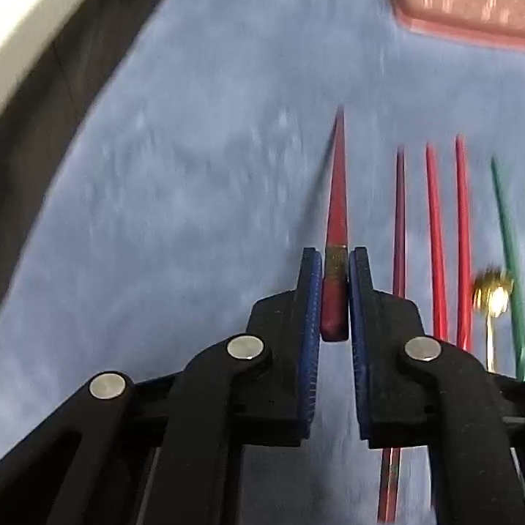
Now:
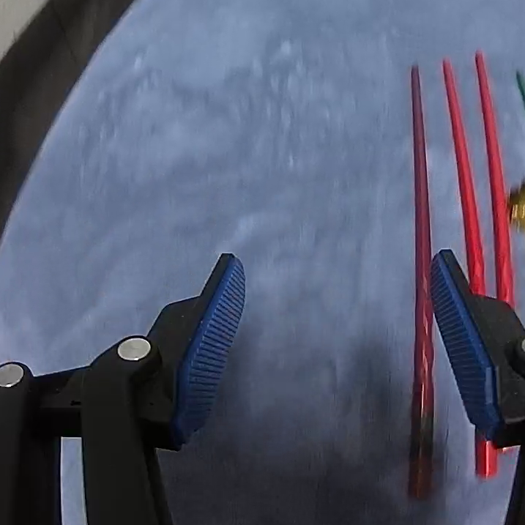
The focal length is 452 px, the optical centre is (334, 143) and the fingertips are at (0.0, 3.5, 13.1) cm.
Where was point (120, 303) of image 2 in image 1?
[134, 359]
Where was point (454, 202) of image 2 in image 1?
[426, 282]
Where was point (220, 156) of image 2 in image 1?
[221, 228]
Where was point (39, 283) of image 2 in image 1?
[55, 335]
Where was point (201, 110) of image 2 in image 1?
[203, 179]
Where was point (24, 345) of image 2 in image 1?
[45, 393]
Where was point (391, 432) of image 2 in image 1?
[364, 470]
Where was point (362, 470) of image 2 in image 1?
[340, 500]
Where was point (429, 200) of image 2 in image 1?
[405, 279]
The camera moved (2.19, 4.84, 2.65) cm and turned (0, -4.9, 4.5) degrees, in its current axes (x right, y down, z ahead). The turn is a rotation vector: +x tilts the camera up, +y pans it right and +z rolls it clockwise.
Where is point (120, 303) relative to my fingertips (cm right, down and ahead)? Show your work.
In image 1: (134, 359)
Lens distortion: large, but it mostly cancels out here
With the camera's turn undone = (134, 359) rotated by (0, 4.9, -4.5) degrees = (195, 365)
Shift in x = 195 - 120 = 75 px
Pixels from centre = 195 - 334 = -139 px
Depth = (focal length × move right - pixels from centre × move ahead) / shift = (452 × 2.19 - (-139) × 2.65) / 75 = (989.88 - (-368.35)) / 75 = 1358.23 / 75 = 18.1 cm
Right of the camera ≈ -9.8 cm
Down from the camera ≈ 7.3 cm
Offset = (right, down, depth) - fingertips = (-9.8, 7.3, 18.1) - (0.0, 3.5, 13.1) = (-9.8, 3.8, 5.0) cm
Between the fingers? no
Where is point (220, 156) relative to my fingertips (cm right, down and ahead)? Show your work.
In image 1: (221, 228)
Lens distortion: small
With the camera's turn undone = (221, 228) rotated by (0, 4.9, -4.5) degrees = (268, 234)
Shift in y = 234 - 156 = 78 px
Pixels from centre = 234 - 143 = 91 px
Depth = (focal length × move down - pixels from centre × move ahead) / shift = (452 × 4.84 - 91 × 2.65) / 78 = (2187.68 - 241.15) / 78 = 1946.53 / 78 = 25.0 cm
Right of the camera ≈ -6.5 cm
Down from the camera ≈ 0.7 cm
Offset = (right, down, depth) - fingertips = (-6.5, 0.7, 25.0) - (0.0, 3.5, 13.1) = (-6.5, -2.8, 11.9) cm
Between the fingers? no
